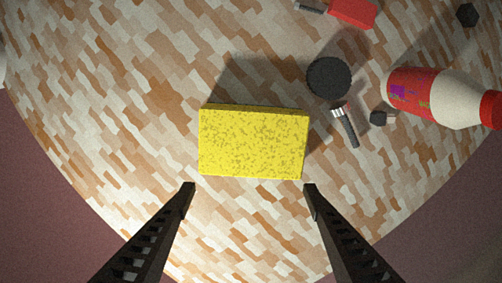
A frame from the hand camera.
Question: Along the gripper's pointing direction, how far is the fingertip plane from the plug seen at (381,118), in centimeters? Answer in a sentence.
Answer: Ignoring sideways offset, the plug seen at (381,118) is ahead of the fingertips along the gripper's pointing direction by 12.5 cm.

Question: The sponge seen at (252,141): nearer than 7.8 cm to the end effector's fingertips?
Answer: No

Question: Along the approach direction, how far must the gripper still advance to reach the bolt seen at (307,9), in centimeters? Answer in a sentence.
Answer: The forward offset of the bolt seen at (307,9) from the gripper's fingertips along the approach axis is 13.3 cm.

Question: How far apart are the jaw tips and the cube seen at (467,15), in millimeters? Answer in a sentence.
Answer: The distance separating the cube seen at (467,15) from the fingertips is 368 mm.

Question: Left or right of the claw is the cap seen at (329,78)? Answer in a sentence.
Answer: The cap seen at (329,78) lies to the gripper's right.

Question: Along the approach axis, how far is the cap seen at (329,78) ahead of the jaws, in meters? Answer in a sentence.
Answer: Along the gripper's pointing direction, the cap seen at (329,78) lies ahead of the fingertips by 0.115 m.

